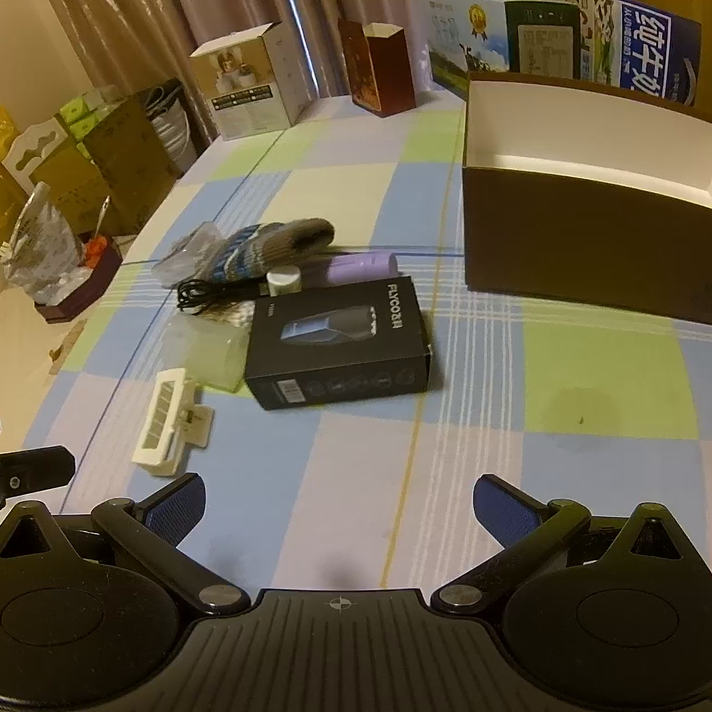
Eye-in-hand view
| the black shaver box at (340, 345) span | 13 centimeters |
| estimated depth of the black shaver box at (340, 345) | 28 centimeters |
| distance camera to the purple tube at (362, 267) | 35 centimeters |
| object width the black shaver box at (340, 345) | 9 centimeters |
| farther item, the open brown box at (609, 247) vs the knitted glove at (269, 250) | the knitted glove |
